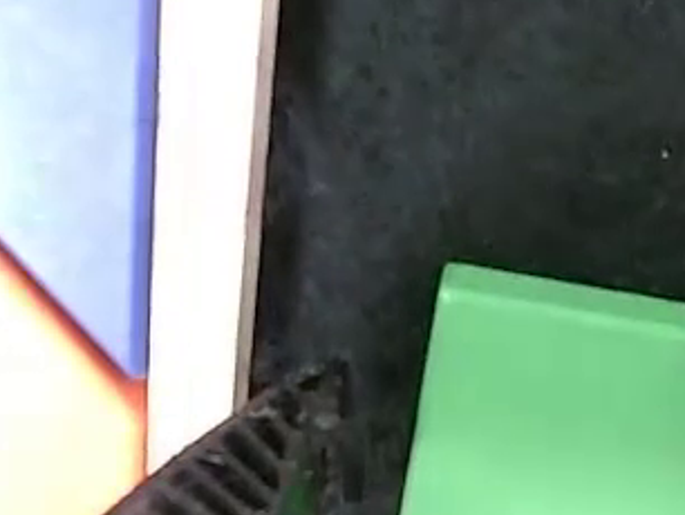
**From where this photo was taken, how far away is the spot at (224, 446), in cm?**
roughly 10.7 cm

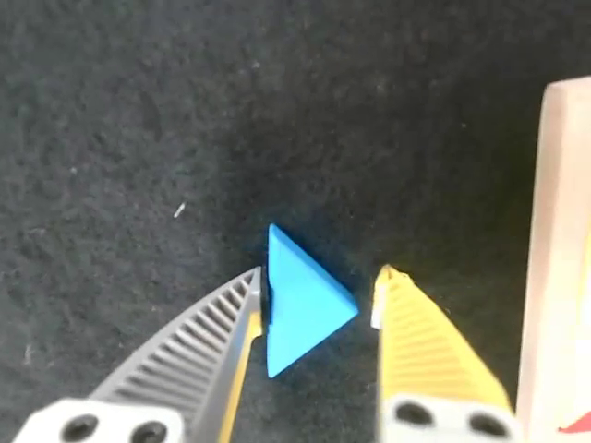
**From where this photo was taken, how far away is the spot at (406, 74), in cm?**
roughly 9.0 cm

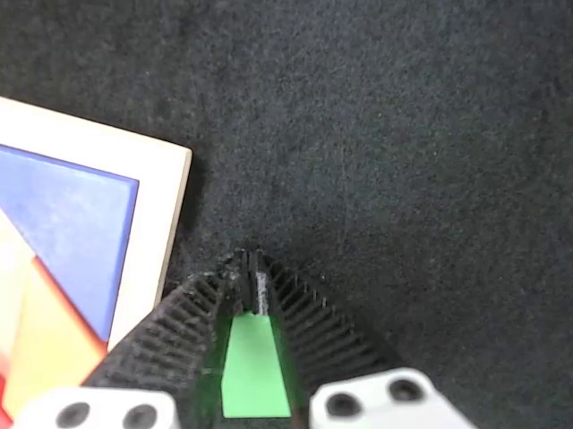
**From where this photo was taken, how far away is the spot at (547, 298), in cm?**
roughly 12.3 cm

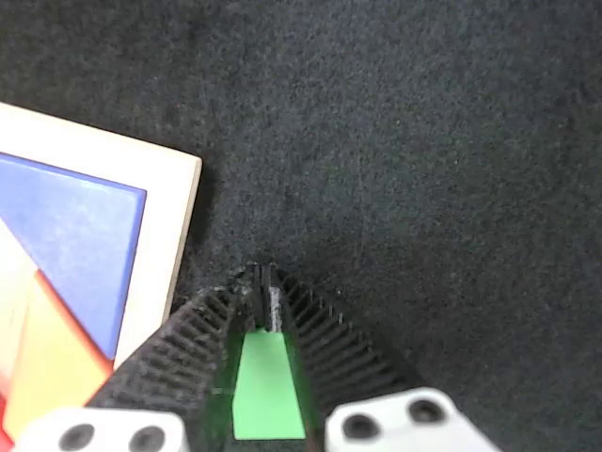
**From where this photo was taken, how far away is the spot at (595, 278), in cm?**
roughly 12.2 cm

